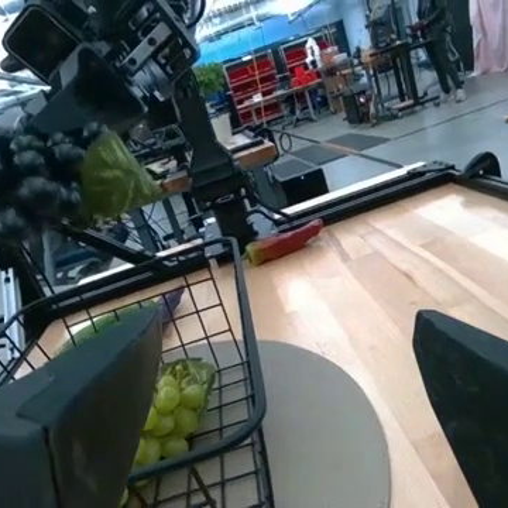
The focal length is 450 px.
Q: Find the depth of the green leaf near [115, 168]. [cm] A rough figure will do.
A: 27 cm
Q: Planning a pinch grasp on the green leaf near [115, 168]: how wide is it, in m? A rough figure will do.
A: 0.04 m
